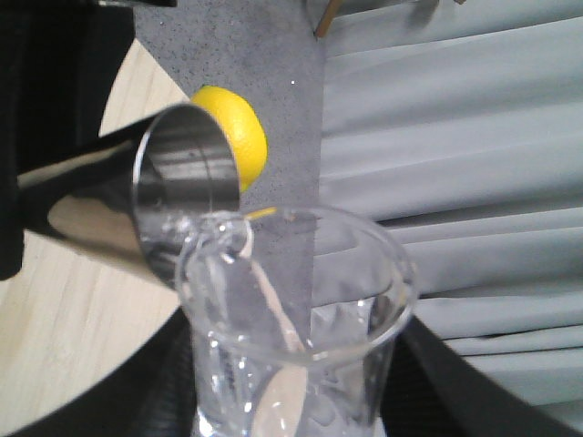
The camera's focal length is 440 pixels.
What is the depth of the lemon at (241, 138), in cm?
34.3
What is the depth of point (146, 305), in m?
0.306
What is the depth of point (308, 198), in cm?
70.2
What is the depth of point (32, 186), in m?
0.119
